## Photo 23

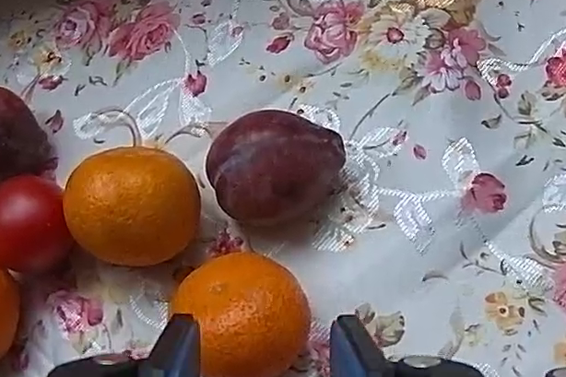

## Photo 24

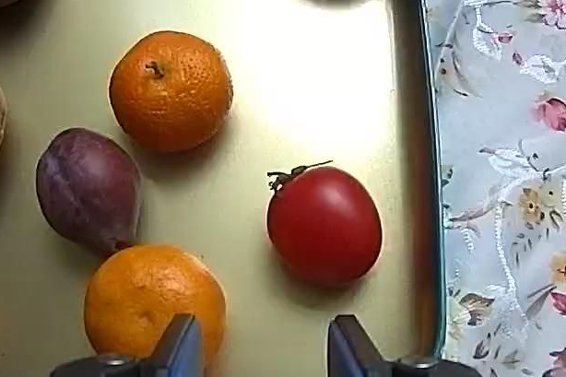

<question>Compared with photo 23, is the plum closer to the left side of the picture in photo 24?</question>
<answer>yes</answer>
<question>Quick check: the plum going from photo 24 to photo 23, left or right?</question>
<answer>right</answer>
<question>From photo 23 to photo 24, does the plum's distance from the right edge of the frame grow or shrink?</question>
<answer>grow</answer>
